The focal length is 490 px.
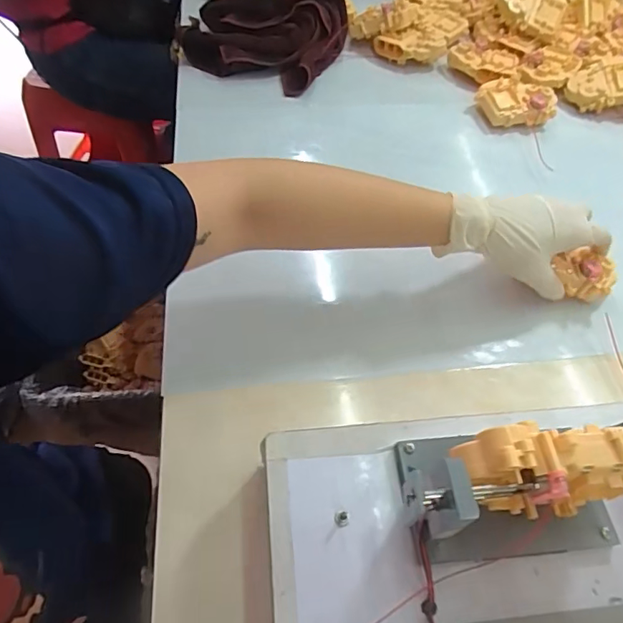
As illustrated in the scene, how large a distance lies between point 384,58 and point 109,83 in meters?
0.572

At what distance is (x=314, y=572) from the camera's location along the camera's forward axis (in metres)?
0.287

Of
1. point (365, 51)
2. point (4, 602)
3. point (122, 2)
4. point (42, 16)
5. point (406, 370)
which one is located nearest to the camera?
point (4, 602)

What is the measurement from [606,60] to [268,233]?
0.626m

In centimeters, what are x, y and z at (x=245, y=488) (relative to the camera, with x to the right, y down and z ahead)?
(-5.0, 13.3, 37.5)

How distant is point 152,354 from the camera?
1168mm

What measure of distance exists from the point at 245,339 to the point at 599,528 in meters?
0.292

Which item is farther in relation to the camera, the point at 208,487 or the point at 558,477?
the point at 208,487

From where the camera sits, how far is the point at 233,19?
66.2cm

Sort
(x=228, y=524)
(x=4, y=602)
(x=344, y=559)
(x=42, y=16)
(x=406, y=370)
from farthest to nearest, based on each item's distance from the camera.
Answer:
(x=42, y=16)
(x=406, y=370)
(x=228, y=524)
(x=344, y=559)
(x=4, y=602)

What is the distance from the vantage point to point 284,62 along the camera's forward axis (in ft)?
2.147

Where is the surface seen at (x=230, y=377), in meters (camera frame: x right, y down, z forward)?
(-0.071, 0.056, 0.426)

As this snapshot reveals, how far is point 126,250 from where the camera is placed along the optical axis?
10.56 inches

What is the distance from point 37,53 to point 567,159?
95.6cm

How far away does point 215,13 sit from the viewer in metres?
0.684

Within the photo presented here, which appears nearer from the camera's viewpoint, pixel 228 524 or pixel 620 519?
pixel 620 519

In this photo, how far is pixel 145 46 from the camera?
0.912m

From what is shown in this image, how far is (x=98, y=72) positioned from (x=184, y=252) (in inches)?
32.86

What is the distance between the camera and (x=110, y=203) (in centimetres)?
26.1

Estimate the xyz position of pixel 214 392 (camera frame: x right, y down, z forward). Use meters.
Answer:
(-0.082, 0.068, 0.415)

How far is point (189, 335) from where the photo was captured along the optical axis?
0.436 m

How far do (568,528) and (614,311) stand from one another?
10.59 inches
